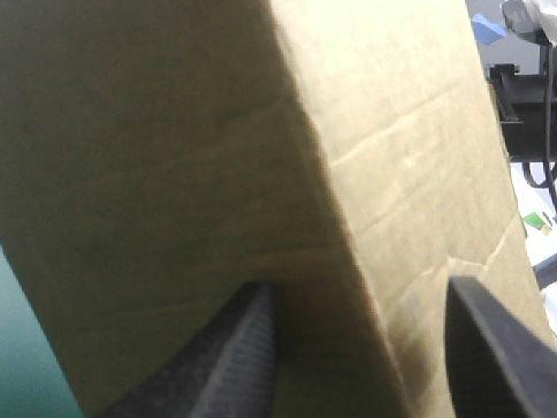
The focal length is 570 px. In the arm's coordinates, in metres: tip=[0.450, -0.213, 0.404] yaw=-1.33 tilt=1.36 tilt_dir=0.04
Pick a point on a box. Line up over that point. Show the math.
Box: at (221, 128)
Going straight down, the gripper lands at: (361, 319)
Error right in the image ~ -0.045 m
Error up in the image ~ 0.014 m
Image right, in the arm's axes = (cos(yaw), sin(yaw)) = (cos(-1.33), sin(-1.33)) = (0.238, -0.971)
Image up, in the arm's axes = (-sin(yaw), cos(yaw)) = (0.971, 0.238)
Move = error right * image right + error up * image up = -0.045 * (0.238, -0.971) + 0.014 * (0.971, 0.238) = (0.003, 0.047) m
New position = tip + move = (0.450, -0.213) + (0.003, 0.047) = (0.453, -0.166) m
Length of the move = sqrt(0.003**2 + 0.047**2) = 0.047 m
Lined up before the move (within 0.02 m)? 0.047 >= 0.02, so no
